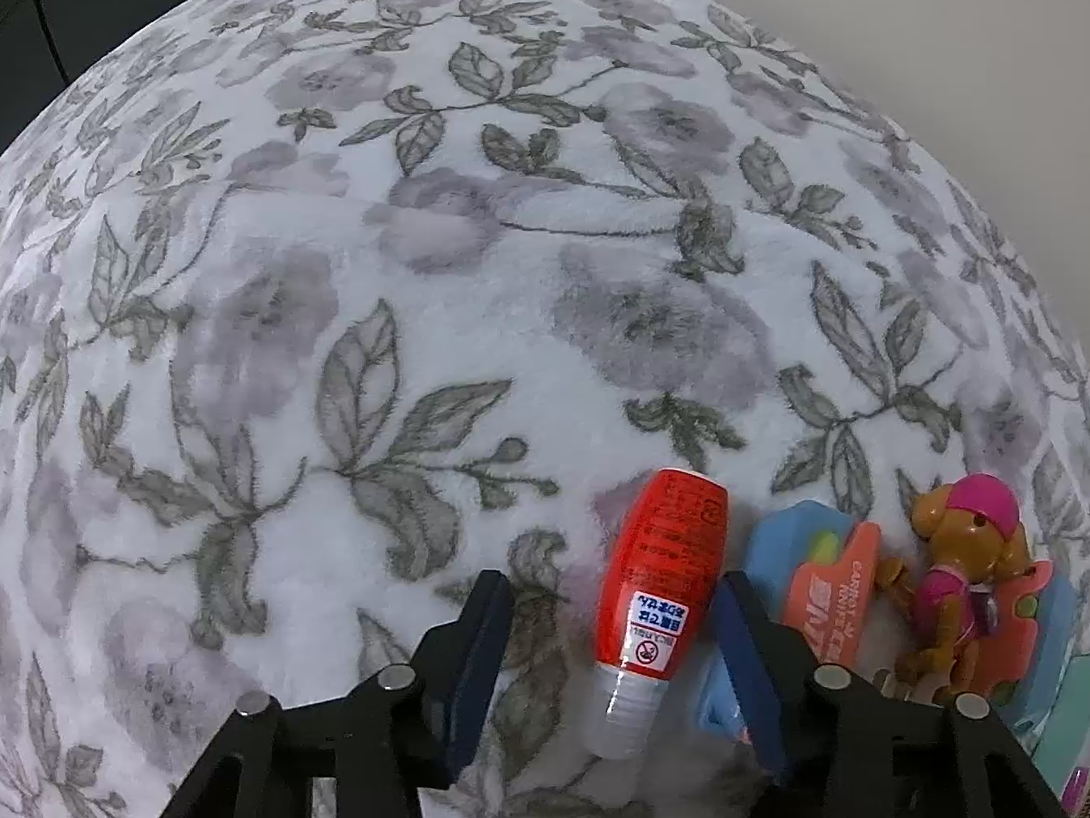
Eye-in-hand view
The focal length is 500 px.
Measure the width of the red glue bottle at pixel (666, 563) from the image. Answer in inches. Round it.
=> A gripper closing on the red glue bottle at pixel (666, 563) needs an opening of about 1 inch.
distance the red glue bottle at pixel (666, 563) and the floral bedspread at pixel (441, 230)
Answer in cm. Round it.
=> The 3D distance between the red glue bottle at pixel (666, 563) and the floral bedspread at pixel (441, 230) comes to 12 centimetres.
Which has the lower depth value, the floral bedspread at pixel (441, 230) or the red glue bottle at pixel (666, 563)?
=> Comparing the floral bedspread at pixel (441, 230) and the red glue bottle at pixel (666, 563), the smaller distance from the camera belongs to the red glue bottle.
